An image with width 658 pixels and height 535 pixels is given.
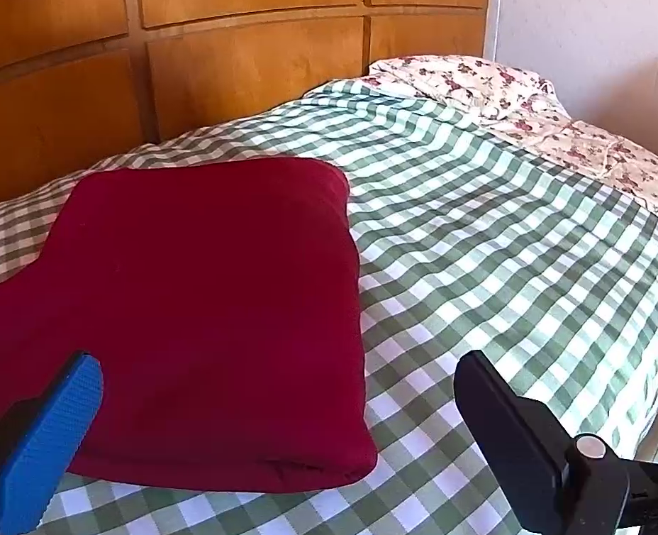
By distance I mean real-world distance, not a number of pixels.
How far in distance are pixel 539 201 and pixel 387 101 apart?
28.1 cm

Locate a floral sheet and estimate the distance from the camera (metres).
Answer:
(563, 115), 0.759 metres

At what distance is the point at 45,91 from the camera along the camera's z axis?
429 mm

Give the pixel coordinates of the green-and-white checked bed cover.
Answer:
(492,272)

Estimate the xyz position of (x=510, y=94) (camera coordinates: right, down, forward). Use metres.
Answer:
(0.332, -0.300, 0.701)

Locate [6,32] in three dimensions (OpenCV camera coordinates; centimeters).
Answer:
(-36.6, -26.8, 35.3)

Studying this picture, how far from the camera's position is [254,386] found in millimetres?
200

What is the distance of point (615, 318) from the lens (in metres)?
0.31

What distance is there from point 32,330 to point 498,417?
0.707 feet

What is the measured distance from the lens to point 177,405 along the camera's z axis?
0.18m

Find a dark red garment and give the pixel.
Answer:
[194,321]

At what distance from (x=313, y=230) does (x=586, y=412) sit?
0.23 meters

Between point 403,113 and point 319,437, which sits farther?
point 403,113

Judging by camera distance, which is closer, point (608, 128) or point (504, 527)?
point (504, 527)

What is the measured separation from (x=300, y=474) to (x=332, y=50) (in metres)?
0.67

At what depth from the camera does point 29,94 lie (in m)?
0.42

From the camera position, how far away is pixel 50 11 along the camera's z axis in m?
0.37

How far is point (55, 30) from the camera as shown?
1.288 ft

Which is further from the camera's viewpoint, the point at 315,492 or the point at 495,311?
the point at 495,311

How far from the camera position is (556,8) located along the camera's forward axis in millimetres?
751
